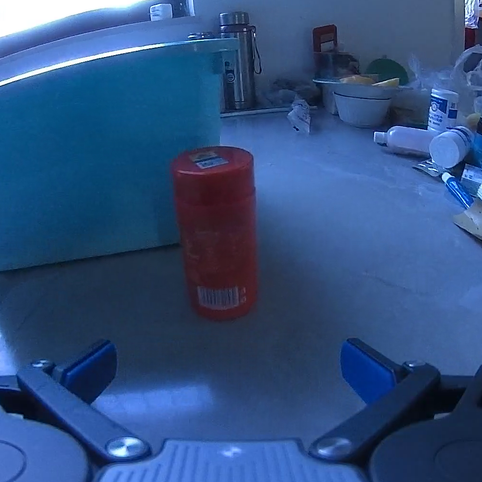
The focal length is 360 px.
**Question:** The arm sets a ruler down so it separates the grey worktop located at (330, 271) from the red cylindrical canister located at (216, 233). Which side of the ruler is the grey worktop located at (330, 271) on in the image, right or left?
**Answer:** Right.

**Question:** Turn this picture upside down. Is the grey worktop located at (330, 271) then on the right or left of the red cylindrical canister located at (216, 233)?
**Answer:** Left.

**Question:** When the white bowl located at (361, 104) is dragged toward the photo's centre, which side of it trails, left or right?
**Answer:** Right.

